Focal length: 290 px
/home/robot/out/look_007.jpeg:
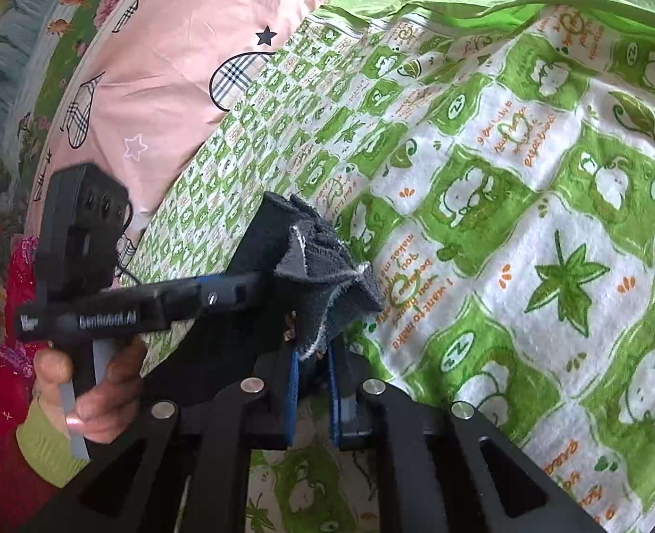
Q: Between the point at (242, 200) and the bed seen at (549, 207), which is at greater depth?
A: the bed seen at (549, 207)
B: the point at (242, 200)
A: B
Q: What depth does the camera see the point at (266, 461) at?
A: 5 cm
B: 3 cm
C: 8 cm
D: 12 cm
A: D
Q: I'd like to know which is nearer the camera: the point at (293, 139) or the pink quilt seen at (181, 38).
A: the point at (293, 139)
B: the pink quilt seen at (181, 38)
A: A
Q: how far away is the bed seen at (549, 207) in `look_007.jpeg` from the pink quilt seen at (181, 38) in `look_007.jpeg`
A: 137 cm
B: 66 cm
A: B
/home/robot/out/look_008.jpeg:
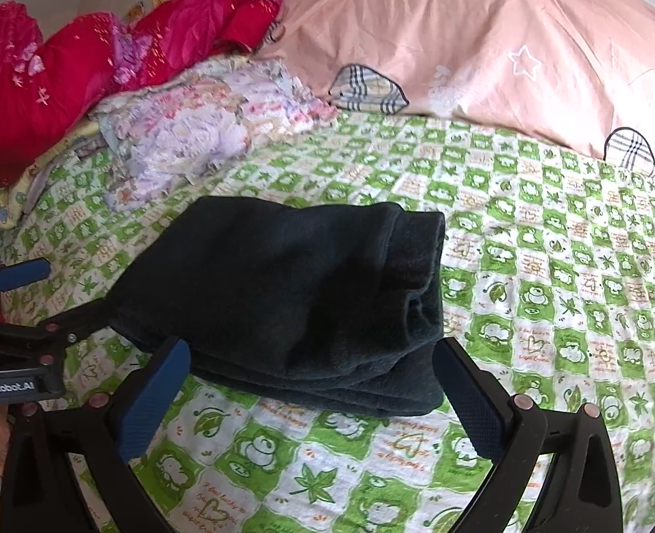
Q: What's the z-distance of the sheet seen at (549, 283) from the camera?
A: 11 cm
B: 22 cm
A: B
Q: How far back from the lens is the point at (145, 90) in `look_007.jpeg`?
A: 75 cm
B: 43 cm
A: B
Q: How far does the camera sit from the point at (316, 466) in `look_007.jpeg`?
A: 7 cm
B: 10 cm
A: B
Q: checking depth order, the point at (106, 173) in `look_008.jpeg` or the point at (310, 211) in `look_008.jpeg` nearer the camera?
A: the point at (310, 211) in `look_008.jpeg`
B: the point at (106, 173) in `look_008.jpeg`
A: A
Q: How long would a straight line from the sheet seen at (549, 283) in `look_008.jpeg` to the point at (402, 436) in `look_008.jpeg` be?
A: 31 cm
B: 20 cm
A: B
